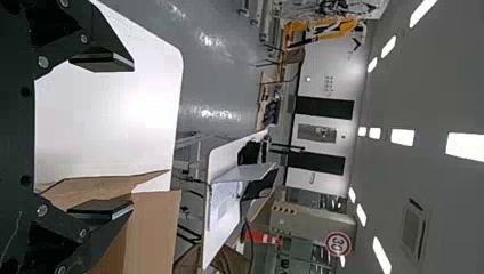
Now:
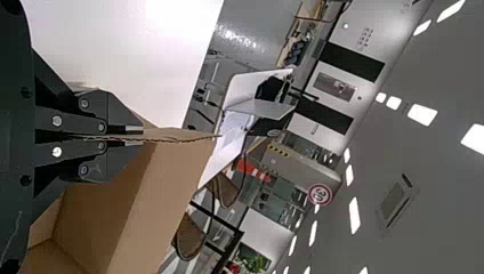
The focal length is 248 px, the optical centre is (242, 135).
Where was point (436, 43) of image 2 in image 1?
[389, 74]
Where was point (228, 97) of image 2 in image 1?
[211, 171]
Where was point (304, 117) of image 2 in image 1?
[298, 168]
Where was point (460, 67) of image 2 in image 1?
[416, 89]
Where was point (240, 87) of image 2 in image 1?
[220, 159]
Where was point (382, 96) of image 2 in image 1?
[363, 129]
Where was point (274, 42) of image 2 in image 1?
[248, 110]
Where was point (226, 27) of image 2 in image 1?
[200, 109]
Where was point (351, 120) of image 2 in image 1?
[343, 159]
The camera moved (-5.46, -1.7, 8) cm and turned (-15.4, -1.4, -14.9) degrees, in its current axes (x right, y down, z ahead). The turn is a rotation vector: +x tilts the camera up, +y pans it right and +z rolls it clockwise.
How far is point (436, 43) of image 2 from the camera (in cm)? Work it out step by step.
Same point in image 1: (389, 74)
Lens distortion: small
Without the rotation = (389, 74) rotated by (15.4, 1.4, 14.9) degrees = (432, 43)
Shift in x = 432 − 436 = -4 px, too small to triangulate
Estimated depth ≈ 549.3 cm
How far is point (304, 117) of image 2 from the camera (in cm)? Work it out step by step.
Same point in image 1: (298, 168)
Lens distortion: small
Without the rotation = (298, 168) rotated by (15.4, 1.4, 14.9) degrees = (302, 116)
Shift in x = 302 − 304 = -2 px, too small to triangulate
Estimated depth ≈ 1040.6 cm
